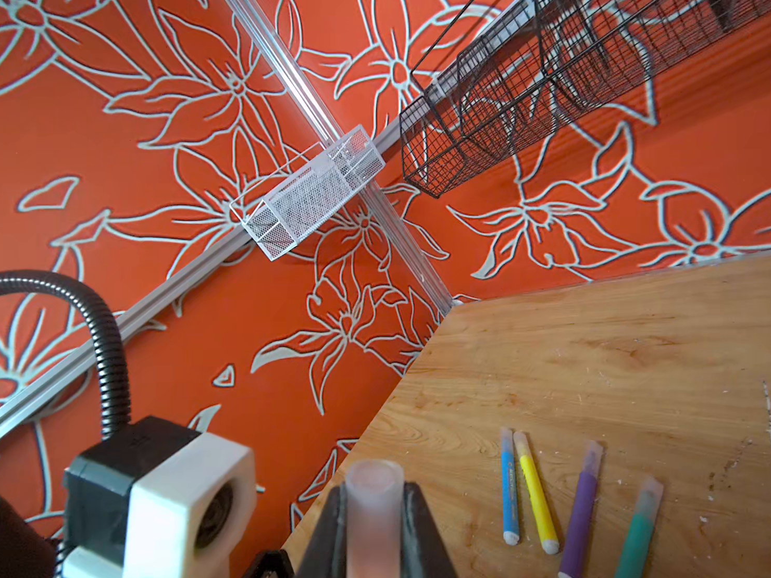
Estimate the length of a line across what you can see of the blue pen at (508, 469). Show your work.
True span ~ 13.0 cm
Opposite edges: (506, 428), (512, 545)
Span in the image = sqrt((512 - 506)**2 + (545 - 428)**2) = 117 px
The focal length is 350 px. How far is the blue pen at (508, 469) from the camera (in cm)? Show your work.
Depth = focal length * true span / span in the image = 350 * 13.0 / 117 = 38.9 cm
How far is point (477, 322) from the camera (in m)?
0.736
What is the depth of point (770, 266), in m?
0.407
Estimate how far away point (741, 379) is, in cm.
33.7
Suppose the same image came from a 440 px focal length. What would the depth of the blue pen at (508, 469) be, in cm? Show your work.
Depth = focal length * true span / span in the image = 440 * 13.0 / 117 = 48.9 cm
